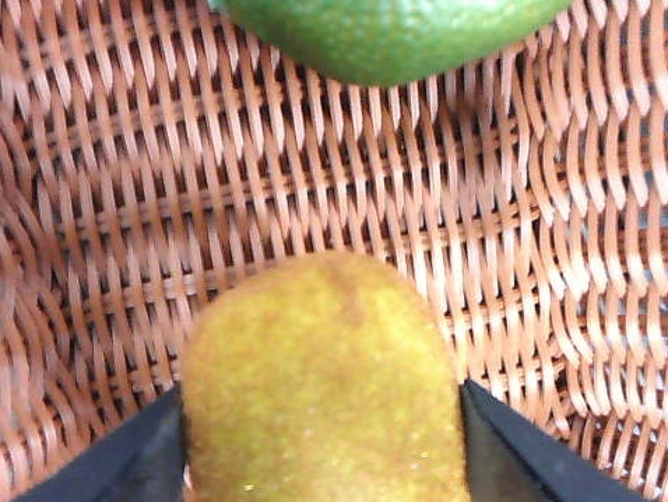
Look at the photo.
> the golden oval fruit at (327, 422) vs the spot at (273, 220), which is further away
The spot at (273, 220)
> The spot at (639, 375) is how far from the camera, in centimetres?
15.9 centimetres
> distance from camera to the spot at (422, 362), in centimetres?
11.1 centimetres
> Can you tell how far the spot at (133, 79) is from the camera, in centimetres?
15.9 centimetres
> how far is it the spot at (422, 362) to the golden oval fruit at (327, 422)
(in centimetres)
2.0 centimetres
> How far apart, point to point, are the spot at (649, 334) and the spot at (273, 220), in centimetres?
9.7 centimetres
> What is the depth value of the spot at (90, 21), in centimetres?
15.6 centimetres
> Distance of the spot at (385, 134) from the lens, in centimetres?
16.8 centimetres
